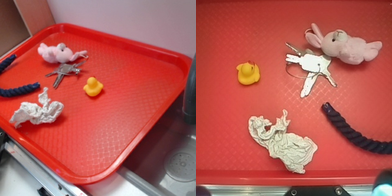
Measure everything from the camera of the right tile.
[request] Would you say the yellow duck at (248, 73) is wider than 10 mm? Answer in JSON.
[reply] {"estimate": true}
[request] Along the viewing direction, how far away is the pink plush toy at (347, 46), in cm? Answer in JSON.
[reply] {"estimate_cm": 27.4}
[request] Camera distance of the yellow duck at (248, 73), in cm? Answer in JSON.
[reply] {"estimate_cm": 28.2}
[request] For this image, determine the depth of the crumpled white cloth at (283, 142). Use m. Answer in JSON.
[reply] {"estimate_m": 0.271}
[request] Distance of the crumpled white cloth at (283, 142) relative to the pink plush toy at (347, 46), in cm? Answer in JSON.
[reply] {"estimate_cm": 15.6}
